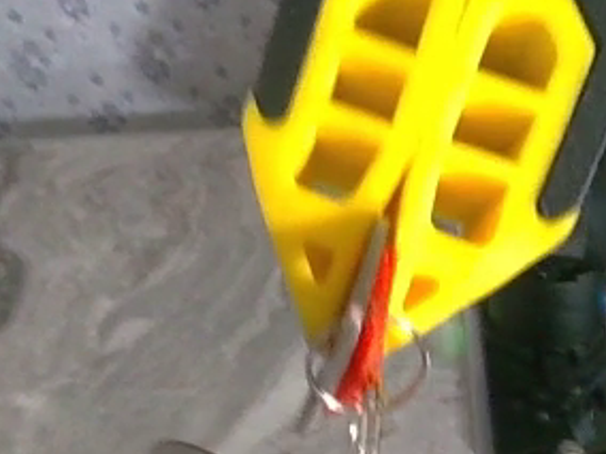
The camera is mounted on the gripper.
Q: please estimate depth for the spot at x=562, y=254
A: Approximately 375mm.
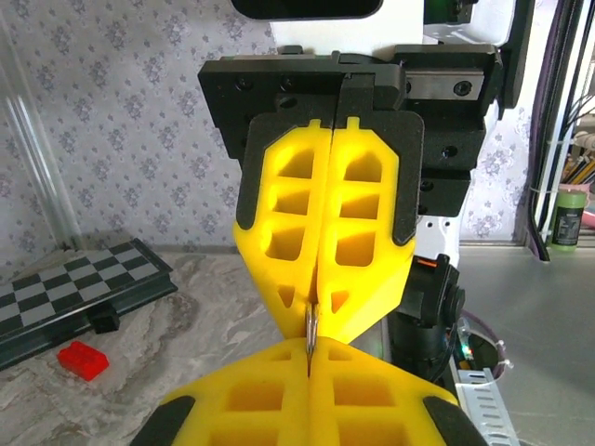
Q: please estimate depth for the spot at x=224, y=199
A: Approximately 787mm.
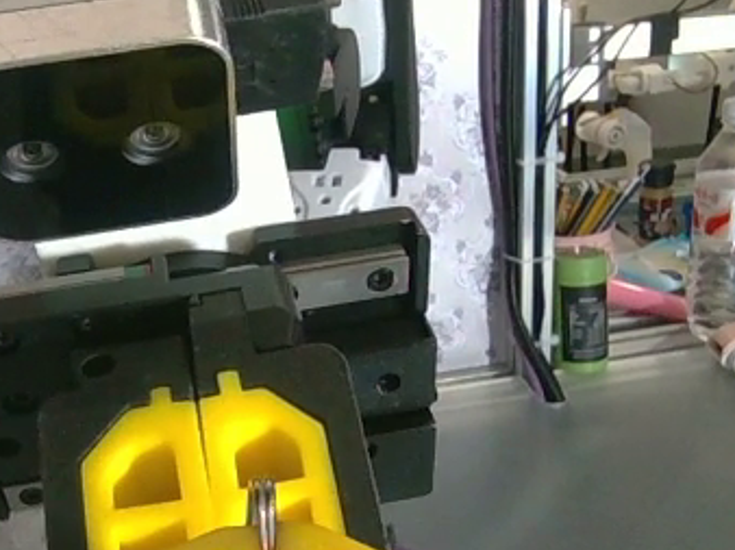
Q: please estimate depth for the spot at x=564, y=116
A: Approximately 720mm.
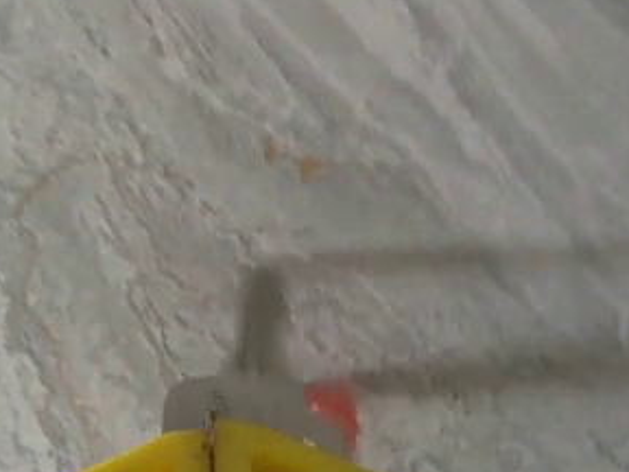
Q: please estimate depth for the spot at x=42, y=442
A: Approximately 158mm.
